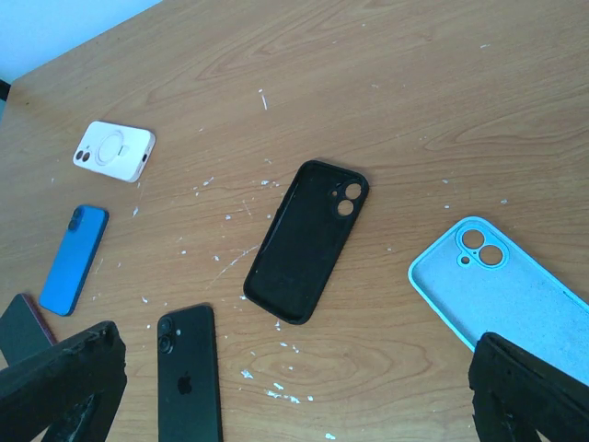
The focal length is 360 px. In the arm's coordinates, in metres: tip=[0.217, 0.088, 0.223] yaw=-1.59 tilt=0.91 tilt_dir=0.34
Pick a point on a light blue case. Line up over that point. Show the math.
Light blue case: at (512, 298)
Going straight down, the gripper lands at: (416, 347)
Gap right in the picture ~ 0.072 m
Gap up in the picture ~ 0.032 m
Picture right, in the arm's axes = (cos(yaw), sin(yaw)) = (cos(-1.59), sin(-1.59)) = (-0.019, -1.000)
Picture up, in the arm's axes = (-sin(yaw), cos(yaw)) = (1.000, -0.019)
Move = gap right * picture right + gap up * picture up = 0.072 * (-0.019, -1.000) + 0.032 * (1.000, -0.019) = (0.031, -0.073) m
Goal = tip + move = (0.217, 0.088) + (0.031, -0.073) = (0.248, 0.015) m
Length of the move = sqrt(0.031**2 + (-0.073)**2) = 0.079 m
Lined up to begin with (within 0.02 m)? 0.079 >= 0.02, so no
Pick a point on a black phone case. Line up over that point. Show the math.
Black phone case: at (306, 238)
Going straight down, the gripper lands at: (416, 347)
Gap right in the picture ~ -0.089 m
Gap up in the picture ~ 0.098 m
Picture right, in the arm's axes = (cos(yaw), sin(yaw)) = (cos(-1.59), sin(-1.59)) = (-0.019, -1.000)
Picture up, in the arm's axes = (-sin(yaw), cos(yaw)) = (1.000, -0.019)
Move = gap right * picture right + gap up * picture up = -0.089 * (-0.019, -1.000) + 0.098 * (1.000, -0.019) = (0.100, 0.087) m
Goal = tip + move = (0.217, 0.088) + (0.100, 0.087) = (0.317, 0.175) m
Length of the move = sqrt(0.100**2 + 0.087**2) = 0.133 m
Lined up to begin with (within 0.02 m)? 0.133 >= 0.02, so no
